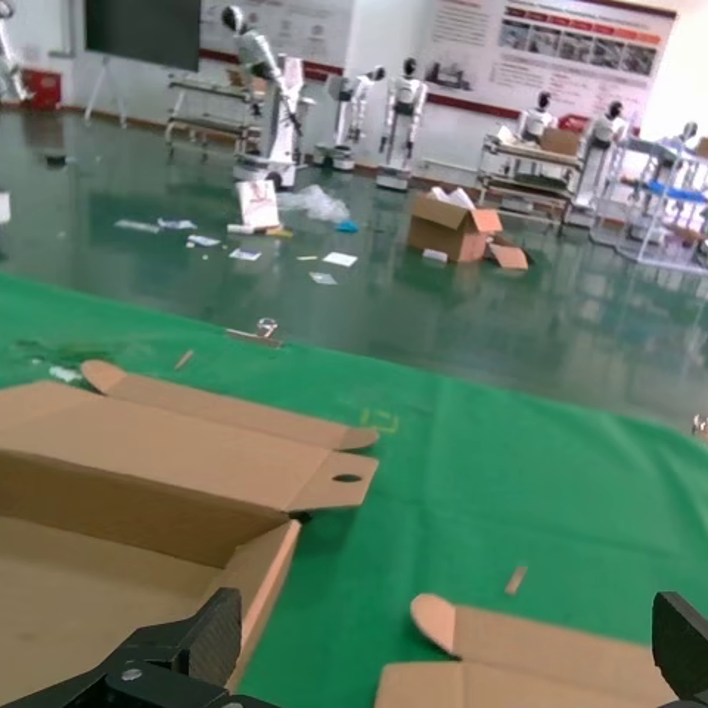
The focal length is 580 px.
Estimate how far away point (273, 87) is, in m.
5.198
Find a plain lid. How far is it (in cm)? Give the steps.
Position in the image: (109, 379)
Edge pixels: (81, 373), (369, 445)
Size in the image = √((369 - 81)² + (445 - 373)²) = 297 px
Actual size ≈ 29.1 cm
Depth = focal length · actual size / size in the image = 580 · 29.1 / 297 = 56.8 cm
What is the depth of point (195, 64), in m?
5.980
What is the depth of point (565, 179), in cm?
568.4
